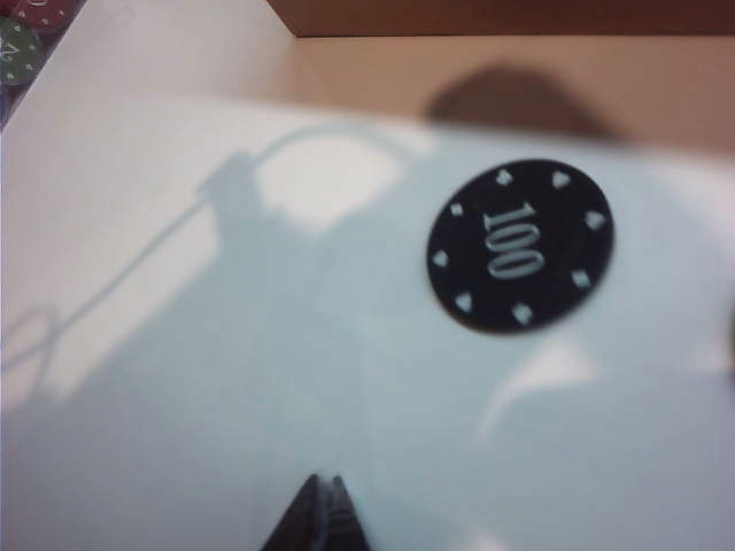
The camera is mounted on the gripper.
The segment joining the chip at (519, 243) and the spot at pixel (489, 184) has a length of 1.8cm.
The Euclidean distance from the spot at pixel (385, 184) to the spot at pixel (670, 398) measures 8.2cm.
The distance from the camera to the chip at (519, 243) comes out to 11.0cm.
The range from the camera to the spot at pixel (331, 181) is 15.0cm.
